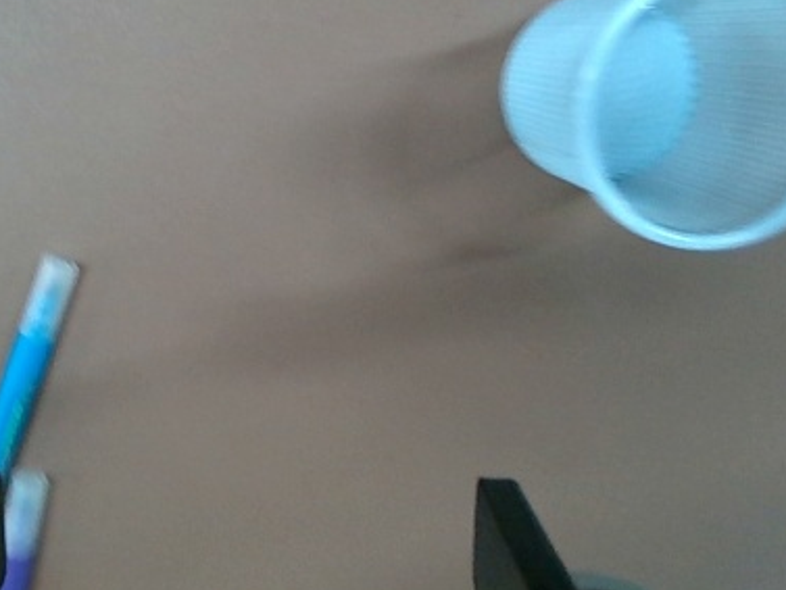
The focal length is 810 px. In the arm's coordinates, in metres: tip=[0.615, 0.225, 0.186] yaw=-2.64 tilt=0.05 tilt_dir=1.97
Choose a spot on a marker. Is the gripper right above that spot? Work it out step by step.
Marker: pixel (57, 278)
Going straight down, the gripper lands at: (274, 268)
Error right in the picture ≈ -0.095 m
Error up in the picture ≈ -0.003 m
Picture right, in the arm's axes = (cos(yaw), sin(yaw)) = (cos(-2.64), sin(-2.64)) = (-0.877, -0.481)
Picture up, in the arm's axes = (-sin(yaw), cos(yaw)) = (0.481, -0.877)
Move = error right × picture right + error up × picture up = -0.095 × (-0.877, -0.481) + (-0.003) × (0.481, -0.877) = (0.082, 0.048) m
Goal = tip + move = (0.615, 0.225) + (0.082, 0.048) = (0.697, 0.273) m
Distance to move = √(0.082² + 0.048²) = 0.095 m
Lined up (within 0.02 m)? 0.095 ≥ 0.02, so no
